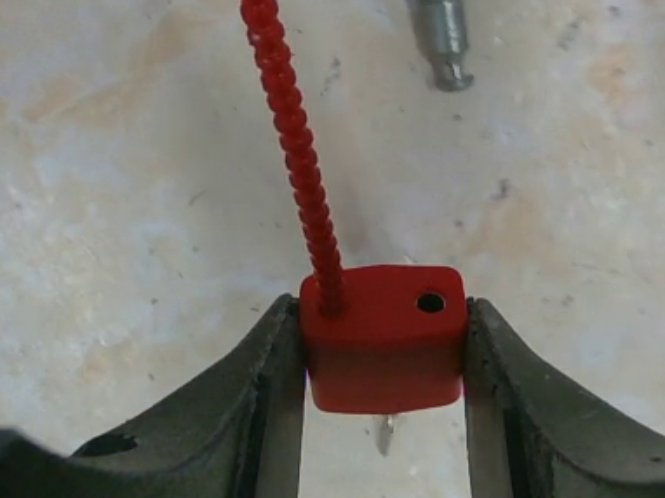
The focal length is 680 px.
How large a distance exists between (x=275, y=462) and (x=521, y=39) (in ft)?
0.396

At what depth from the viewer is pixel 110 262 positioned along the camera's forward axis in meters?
0.184

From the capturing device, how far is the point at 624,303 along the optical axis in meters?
0.187

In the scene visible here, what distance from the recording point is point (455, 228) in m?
0.181

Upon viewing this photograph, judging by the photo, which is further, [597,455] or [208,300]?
[208,300]

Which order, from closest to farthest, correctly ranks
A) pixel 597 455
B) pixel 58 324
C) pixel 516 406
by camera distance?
pixel 597 455, pixel 516 406, pixel 58 324

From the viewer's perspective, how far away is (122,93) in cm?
17.1

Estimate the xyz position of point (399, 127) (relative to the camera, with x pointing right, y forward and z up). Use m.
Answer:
(0.017, 0.173, 0.031)

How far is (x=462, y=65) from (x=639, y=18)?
0.049 m

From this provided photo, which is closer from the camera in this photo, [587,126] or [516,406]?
[516,406]

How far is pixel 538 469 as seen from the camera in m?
0.070

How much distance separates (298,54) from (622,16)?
83 millimetres

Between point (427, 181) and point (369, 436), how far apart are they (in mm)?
76

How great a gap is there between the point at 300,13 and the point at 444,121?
0.045 m

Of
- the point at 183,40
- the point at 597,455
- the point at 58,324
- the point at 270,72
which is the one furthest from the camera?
the point at 58,324

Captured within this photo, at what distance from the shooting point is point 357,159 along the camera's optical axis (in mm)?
176

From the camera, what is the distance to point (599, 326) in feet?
0.620

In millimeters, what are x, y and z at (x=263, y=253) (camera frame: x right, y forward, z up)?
(-18, 183, -1)

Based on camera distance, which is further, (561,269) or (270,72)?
(561,269)

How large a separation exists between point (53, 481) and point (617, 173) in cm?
16.7

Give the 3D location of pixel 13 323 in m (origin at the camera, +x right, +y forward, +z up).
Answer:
(-0.085, 0.188, -0.020)

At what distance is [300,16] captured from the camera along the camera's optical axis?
0.544 ft

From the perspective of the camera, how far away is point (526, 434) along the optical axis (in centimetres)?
7.9
